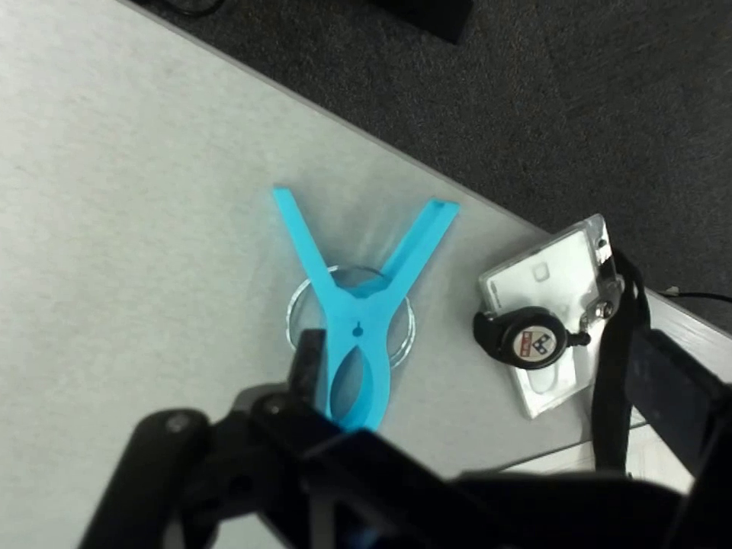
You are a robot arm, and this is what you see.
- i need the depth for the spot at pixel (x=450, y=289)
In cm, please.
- about 27 cm
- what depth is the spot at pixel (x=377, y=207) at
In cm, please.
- about 25 cm
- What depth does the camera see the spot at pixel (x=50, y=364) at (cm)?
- about 24 cm
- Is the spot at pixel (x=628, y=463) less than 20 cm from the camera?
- no
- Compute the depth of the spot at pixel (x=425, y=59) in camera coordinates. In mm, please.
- about 954 mm
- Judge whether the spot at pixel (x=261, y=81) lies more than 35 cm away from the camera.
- no
